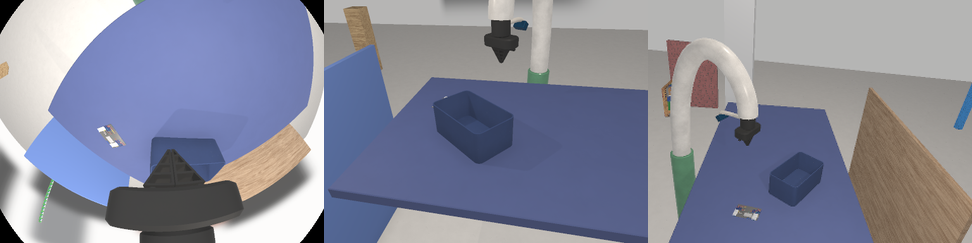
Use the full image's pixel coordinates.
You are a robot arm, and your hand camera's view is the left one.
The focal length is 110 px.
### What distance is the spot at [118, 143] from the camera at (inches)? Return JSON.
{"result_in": 12.8}

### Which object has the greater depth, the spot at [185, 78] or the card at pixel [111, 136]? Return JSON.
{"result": "card at pixel [111, 136]"}

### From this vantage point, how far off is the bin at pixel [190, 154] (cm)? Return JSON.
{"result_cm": 27.6}

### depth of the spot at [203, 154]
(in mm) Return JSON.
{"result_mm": 278}

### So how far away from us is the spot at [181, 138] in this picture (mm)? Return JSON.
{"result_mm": 319}

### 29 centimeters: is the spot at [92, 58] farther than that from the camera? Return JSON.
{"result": false}

